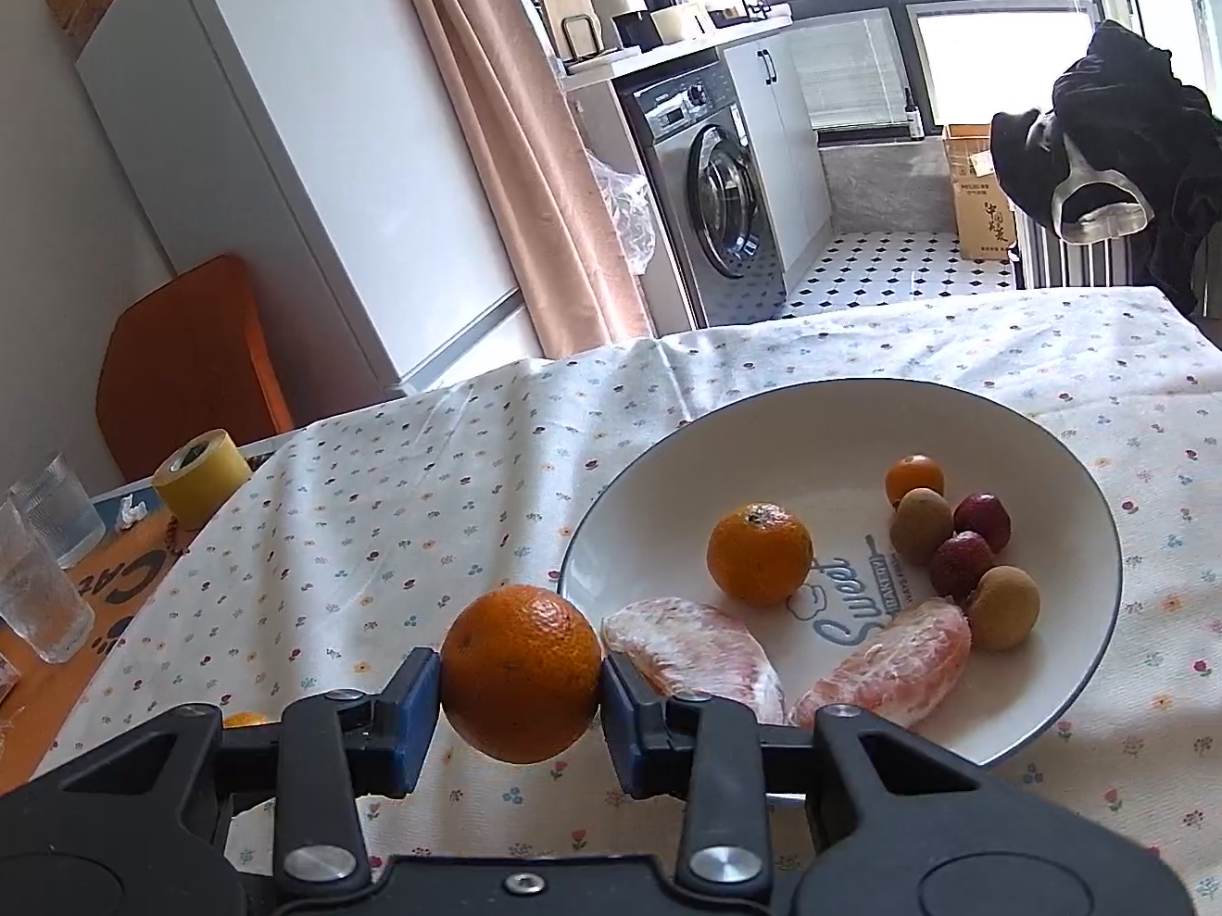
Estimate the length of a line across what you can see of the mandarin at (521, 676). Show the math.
Actual span ≈ 3.6 cm
Endpoints: (521, 584), (521, 764)
Span in pixels = 764 - 584 = 180 px
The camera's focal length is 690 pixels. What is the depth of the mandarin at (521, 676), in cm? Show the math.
Distance = focal length · actual span / span in pixels = 690 · 3.6 / 180 = 13.8 cm
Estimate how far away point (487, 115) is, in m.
1.07
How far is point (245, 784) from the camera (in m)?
0.09
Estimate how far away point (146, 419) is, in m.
1.14
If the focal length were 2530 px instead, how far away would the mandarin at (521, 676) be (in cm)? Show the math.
Distance = focal length · actual span / span in pixels = 2530 · 3.6 / 180 = 50.6 cm
